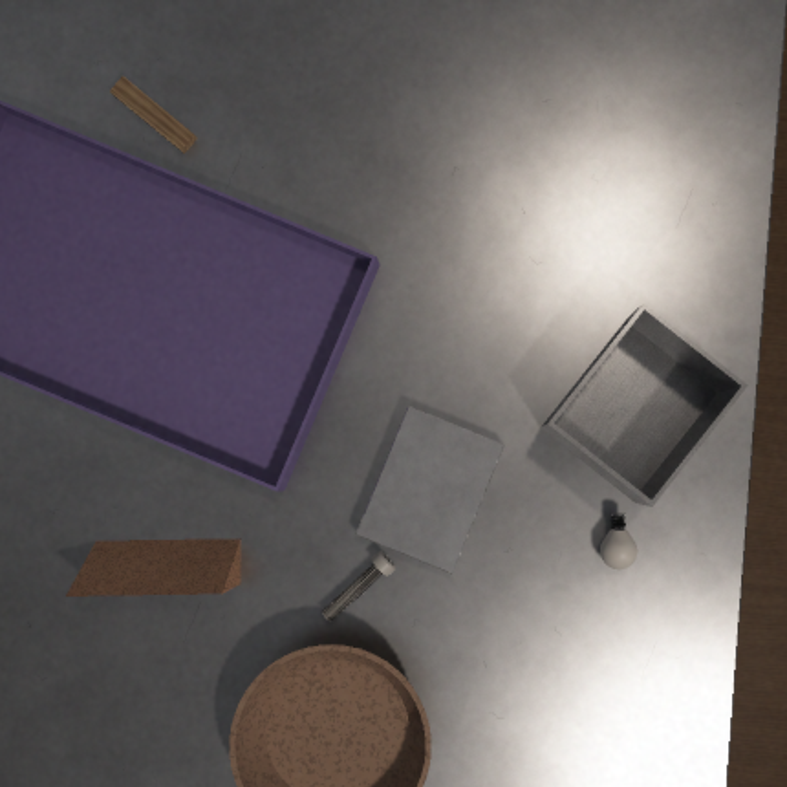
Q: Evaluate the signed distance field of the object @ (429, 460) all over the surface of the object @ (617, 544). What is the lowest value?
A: around 9.3 centimetres
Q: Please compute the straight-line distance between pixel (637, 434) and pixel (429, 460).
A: around 16.0 centimetres
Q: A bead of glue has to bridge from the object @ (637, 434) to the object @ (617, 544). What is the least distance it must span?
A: around 1.2 centimetres
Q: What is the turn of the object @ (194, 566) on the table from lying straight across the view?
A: around 1 degree
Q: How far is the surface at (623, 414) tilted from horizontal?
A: around 0 degrees
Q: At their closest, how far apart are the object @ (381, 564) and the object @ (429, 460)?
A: around 0.5 centimetres
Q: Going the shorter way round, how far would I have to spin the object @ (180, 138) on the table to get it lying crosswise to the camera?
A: around 40 degrees
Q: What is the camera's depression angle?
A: around 83 degrees
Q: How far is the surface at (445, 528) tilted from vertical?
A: around 90 degrees
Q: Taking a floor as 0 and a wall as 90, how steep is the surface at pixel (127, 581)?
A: around 57 degrees
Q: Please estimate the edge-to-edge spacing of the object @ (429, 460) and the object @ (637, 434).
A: around 3.1 centimetres
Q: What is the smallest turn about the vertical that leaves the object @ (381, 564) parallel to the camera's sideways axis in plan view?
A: around 43 degrees
